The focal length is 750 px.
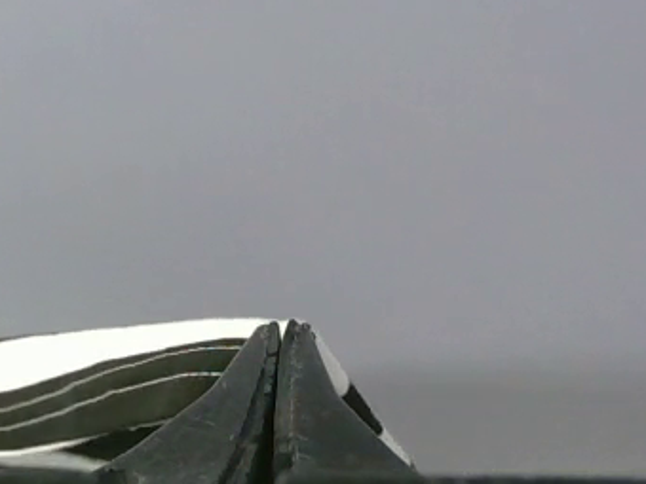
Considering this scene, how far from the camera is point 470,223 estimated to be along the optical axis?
0.452 m

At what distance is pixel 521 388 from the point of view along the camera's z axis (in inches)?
22.02

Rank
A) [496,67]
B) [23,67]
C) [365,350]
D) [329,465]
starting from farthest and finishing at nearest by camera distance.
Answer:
[365,350] > [23,67] > [496,67] > [329,465]

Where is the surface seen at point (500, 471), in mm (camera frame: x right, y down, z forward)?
(154, 200, 647)

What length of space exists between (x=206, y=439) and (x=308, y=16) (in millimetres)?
325

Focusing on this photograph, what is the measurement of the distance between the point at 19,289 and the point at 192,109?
0.272 metres

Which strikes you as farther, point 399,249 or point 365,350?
point 365,350

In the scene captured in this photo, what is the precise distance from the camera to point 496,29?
1.182ft

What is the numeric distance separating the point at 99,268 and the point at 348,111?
0.256 meters

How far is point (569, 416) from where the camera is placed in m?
0.573

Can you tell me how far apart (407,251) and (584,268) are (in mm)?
109

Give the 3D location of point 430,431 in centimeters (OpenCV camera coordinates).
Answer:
(9.0, 16.0, 62.6)

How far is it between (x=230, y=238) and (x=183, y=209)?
0.037 m

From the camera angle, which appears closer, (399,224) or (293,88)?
(293,88)

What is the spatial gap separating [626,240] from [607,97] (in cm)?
10.2

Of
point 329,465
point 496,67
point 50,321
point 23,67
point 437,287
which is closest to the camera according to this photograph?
point 329,465

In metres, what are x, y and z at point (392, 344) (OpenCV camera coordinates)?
(0.051, 0.076, 0.553)

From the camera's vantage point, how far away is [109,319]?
611 millimetres

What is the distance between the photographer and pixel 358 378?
0.593 m

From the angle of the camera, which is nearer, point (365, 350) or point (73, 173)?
point (73, 173)

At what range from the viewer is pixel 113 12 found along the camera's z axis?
410mm

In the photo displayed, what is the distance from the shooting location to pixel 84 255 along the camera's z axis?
1.836 feet

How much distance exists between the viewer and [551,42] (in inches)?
14.15
